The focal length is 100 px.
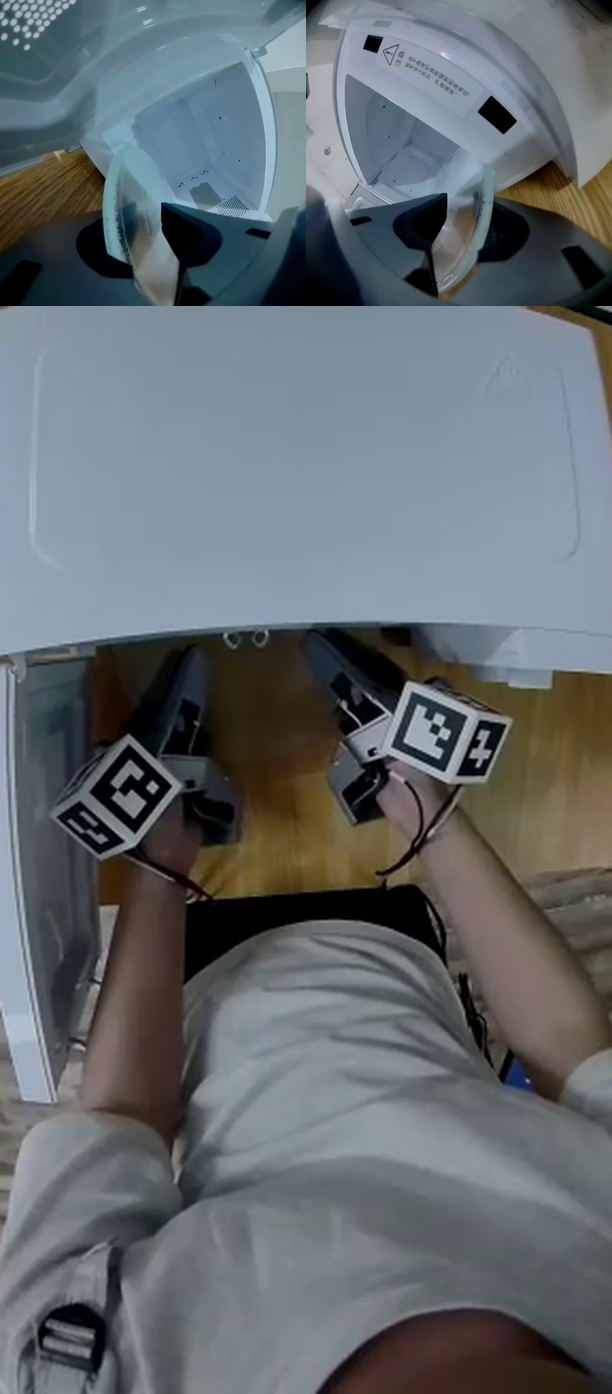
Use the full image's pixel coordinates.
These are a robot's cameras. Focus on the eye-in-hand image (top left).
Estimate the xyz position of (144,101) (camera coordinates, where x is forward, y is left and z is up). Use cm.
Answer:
(7.9, 0.7, 4.4)

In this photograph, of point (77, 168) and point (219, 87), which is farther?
point (219, 87)

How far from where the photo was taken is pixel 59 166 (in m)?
0.071

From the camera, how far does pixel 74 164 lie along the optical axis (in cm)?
9.0

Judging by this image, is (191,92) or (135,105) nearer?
(135,105)

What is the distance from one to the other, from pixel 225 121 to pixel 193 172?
236 millimetres

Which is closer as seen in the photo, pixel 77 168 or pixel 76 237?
pixel 76 237

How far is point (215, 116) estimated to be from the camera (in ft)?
0.684

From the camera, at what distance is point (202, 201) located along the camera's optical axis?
0.256 meters

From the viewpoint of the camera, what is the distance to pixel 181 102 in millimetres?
292

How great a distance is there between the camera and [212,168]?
13.51 inches

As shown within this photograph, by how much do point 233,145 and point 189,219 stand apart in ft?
0.755

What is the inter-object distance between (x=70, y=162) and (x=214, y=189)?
34.6 cm

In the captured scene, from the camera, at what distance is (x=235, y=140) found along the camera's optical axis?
0.192 m

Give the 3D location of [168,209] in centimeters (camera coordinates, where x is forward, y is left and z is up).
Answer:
(8.2, -1.5, -5.1)

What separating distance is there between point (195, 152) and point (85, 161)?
341 mm

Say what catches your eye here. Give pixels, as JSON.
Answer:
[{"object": "clear glass turntable plate", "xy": [132, 202]}]

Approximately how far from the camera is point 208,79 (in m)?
0.135
